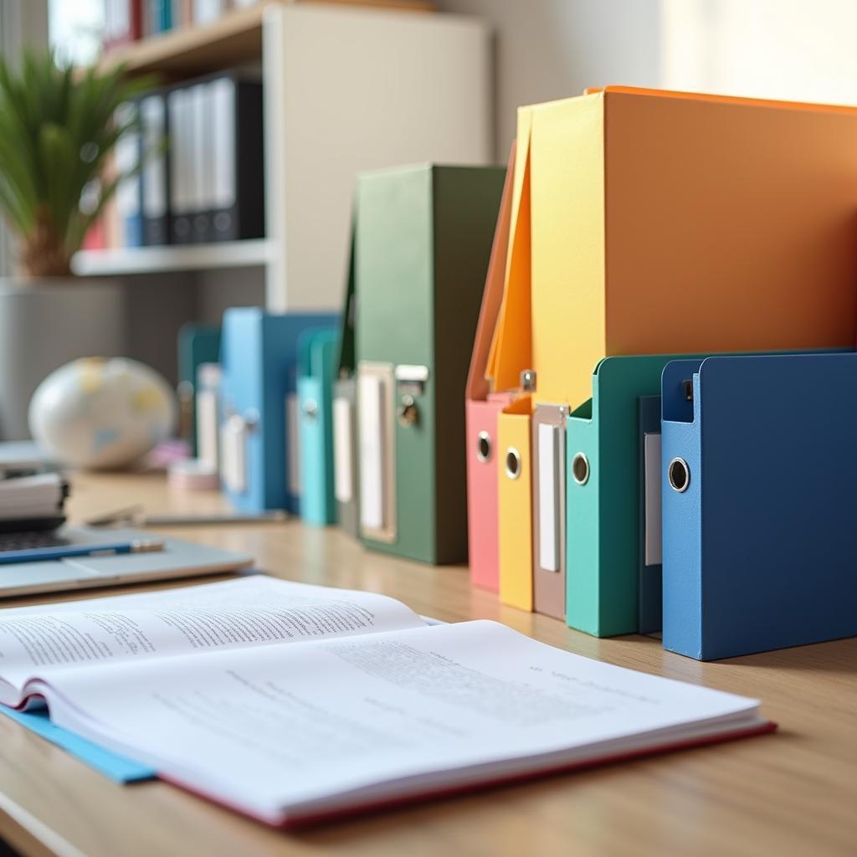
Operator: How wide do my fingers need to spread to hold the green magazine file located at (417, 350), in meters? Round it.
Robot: Measured across, the green magazine file located at (417, 350) comes to 0.08 m.
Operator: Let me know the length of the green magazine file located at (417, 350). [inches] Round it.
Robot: Physically, the green magazine file located at (417, 350) is about 11 in in length.
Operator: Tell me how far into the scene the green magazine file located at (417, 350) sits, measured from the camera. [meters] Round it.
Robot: The camera is separated from the green magazine file located at (417, 350) by 1.36 m.
